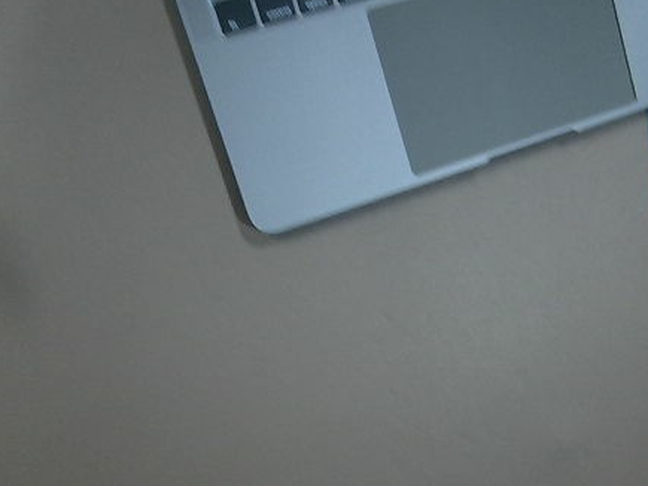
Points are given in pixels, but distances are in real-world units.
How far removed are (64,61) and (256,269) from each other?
4.92 inches

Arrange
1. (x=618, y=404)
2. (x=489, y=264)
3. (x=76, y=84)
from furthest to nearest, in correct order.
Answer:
(x=618, y=404)
(x=489, y=264)
(x=76, y=84)

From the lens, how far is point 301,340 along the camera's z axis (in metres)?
0.343

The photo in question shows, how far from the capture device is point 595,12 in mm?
368

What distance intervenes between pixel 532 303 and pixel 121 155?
0.735 feet

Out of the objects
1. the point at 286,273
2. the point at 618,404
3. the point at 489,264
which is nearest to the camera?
the point at 286,273

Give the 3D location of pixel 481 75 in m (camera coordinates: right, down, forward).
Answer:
(0.081, -0.085, 0.355)

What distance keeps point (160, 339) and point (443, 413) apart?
5.98 inches

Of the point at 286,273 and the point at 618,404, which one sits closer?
the point at 286,273

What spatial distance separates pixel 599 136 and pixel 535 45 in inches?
2.46

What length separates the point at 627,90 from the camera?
1.230 feet

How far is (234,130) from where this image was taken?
1.075 ft

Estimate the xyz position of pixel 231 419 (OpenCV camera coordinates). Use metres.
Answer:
(-0.045, 0.086, 0.337)

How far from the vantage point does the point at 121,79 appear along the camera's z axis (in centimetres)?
31.8

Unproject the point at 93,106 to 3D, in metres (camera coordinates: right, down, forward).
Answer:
(-0.103, -0.061, 0.316)

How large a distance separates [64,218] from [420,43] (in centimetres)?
18.8

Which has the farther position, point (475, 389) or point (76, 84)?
point (475, 389)

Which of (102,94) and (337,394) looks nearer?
(102,94)

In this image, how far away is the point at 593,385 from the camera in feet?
1.262

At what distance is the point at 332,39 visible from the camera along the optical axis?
1.103 ft

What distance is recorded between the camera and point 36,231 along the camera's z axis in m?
0.313

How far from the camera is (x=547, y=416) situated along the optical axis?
1.242ft

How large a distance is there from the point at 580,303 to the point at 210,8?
0.246 metres
